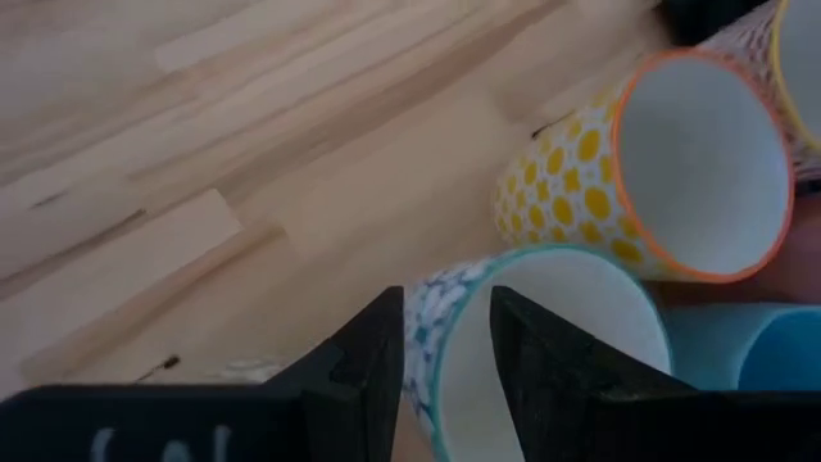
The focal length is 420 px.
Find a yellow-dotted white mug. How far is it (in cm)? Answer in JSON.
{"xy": [629, 200], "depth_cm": 14.0}
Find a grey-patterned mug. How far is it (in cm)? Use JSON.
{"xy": [559, 275], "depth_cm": 15.4}
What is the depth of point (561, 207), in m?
0.170
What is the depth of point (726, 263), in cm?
15.8
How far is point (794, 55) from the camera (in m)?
0.181
